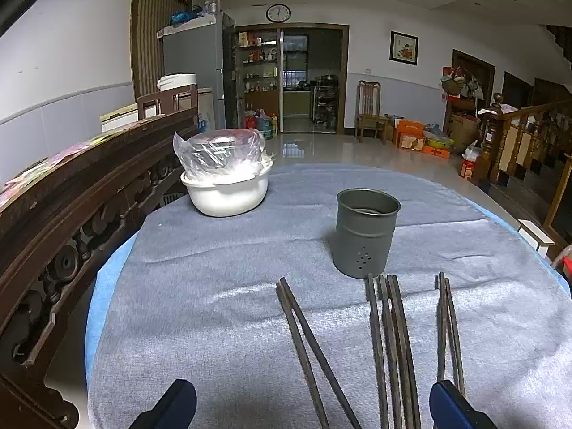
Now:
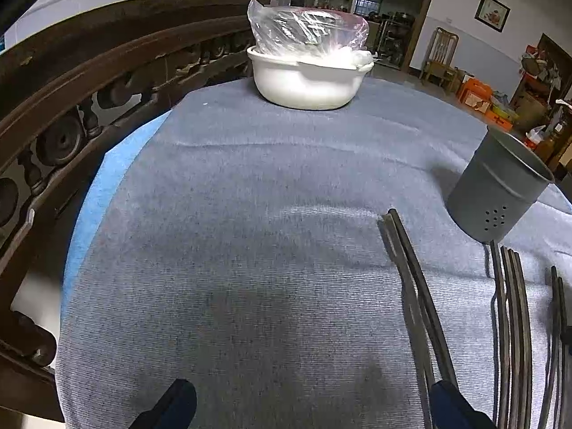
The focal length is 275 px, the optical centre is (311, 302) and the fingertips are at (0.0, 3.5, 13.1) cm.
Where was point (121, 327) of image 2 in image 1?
[128, 377]
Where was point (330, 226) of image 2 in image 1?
[243, 300]
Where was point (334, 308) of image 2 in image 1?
[246, 346]
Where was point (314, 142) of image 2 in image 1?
[235, 242]
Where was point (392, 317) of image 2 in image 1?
[285, 345]
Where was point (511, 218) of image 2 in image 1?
[379, 252]
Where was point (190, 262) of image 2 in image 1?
[163, 335]
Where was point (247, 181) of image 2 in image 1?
[192, 281]
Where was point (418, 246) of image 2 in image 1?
[306, 297]
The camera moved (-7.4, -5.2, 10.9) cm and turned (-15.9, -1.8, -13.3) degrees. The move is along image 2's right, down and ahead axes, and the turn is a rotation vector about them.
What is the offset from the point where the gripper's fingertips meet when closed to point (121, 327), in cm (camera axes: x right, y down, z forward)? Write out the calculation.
Match in image 1: (128, 377)
Lens distortion: noticeable, but triangulation still works here
Without the rotation = (128, 377) rotated by (15.9, 1.8, 13.3) degrees = (140, 258)
Shift in y = 258 - 327 = -69 px
Pixels from centre = 258 - 302 = -44 px
Depth = (focal length · move down - pixels from centre · move ahead) / shift = (275 · (-5.2) - (-44) · 10.9) / (-69) = (-1430 - (-479.6)) / (-69) = -950.4 / (-69) = 13.8 cm
Right of the camera ≈ -11.6 cm
Down from the camera ≈ 1.5 cm
Offset = (right, down, depth) - fingertips = (-11.6, 1.5, 13.8) - (0.0, 3.5, 13.1) = (-11.6, -2.0, 0.7) cm
Would the fingertips close on that exact spot? no
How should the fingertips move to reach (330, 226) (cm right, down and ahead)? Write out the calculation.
Match in image 1: (243, 300)
Lens distortion: small
Without the rotation = (243, 300) rotated by (15.9, 1.8, 13.3) degrees = (260, 207)
Shift in x = 260 - 330 = -70 px
Pixels from centre = 260 - 311 = -51 px
Depth = (focal length · move right - pixels from centre · move ahead) / shift = (275 · (-7.4) - (-51) · 10.9) / (-70) = (-2035 - (-555.9)) / (-70) = -1479.1 / (-70) = 21.1 cm
Right of the camera ≈ 1.5 cm
Down from the camera ≈ -6.0 cm
Offset = (right, down, depth) - fingertips = (1.5, -6.0, 21.1) - (0.0, 3.5, 13.1) = (1.5, -9.5, 8.0) cm
Would the fingertips close on that exact spot? no
